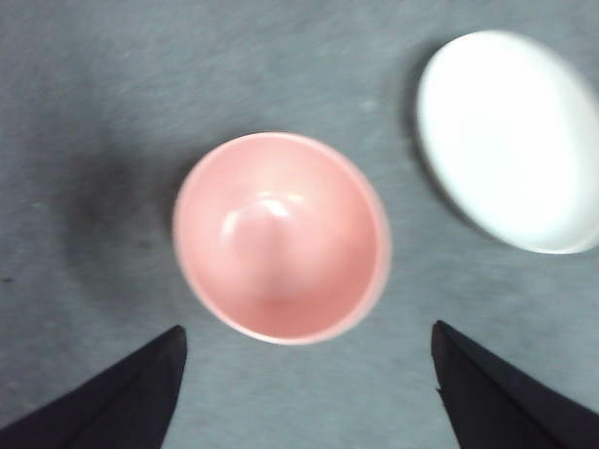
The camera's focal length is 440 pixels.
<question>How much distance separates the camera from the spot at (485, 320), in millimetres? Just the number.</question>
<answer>335</answer>
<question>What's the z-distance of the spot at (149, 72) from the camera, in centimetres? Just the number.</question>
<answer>30.9</answer>
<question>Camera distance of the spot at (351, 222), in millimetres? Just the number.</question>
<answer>285</answer>
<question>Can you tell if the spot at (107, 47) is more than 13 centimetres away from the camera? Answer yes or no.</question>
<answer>Yes.</answer>
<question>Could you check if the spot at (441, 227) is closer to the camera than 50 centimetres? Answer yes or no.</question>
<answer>Yes.</answer>
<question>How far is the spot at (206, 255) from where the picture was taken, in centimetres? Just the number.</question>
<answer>26.1</answer>
